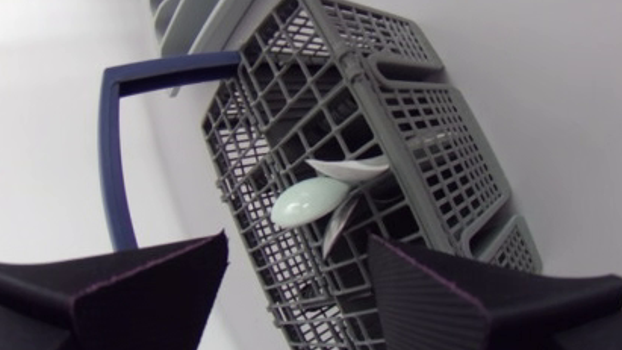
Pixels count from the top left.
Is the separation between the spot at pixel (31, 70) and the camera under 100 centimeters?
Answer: Yes.
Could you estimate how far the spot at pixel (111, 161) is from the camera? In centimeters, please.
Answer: 13.2 centimeters.
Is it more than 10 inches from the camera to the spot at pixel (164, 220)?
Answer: Yes.
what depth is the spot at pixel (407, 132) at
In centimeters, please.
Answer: 15.5 centimeters.
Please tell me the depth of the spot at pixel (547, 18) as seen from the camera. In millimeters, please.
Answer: 164 millimeters.
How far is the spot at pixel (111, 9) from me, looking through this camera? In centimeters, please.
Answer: 81.5 centimeters.
